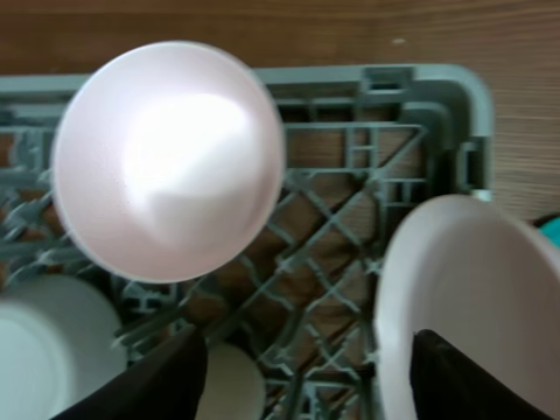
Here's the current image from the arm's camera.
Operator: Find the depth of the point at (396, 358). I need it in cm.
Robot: It's roughly 25.2 centimetres from the lens.
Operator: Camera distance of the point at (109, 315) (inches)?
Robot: Around 12.0 inches.
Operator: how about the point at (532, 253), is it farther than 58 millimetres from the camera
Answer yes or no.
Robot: yes
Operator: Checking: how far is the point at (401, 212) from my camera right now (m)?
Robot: Estimated at 0.296 metres.
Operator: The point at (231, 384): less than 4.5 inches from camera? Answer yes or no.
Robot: no
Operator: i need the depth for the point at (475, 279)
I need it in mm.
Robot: The point at (475, 279) sits about 175 millimetres away.
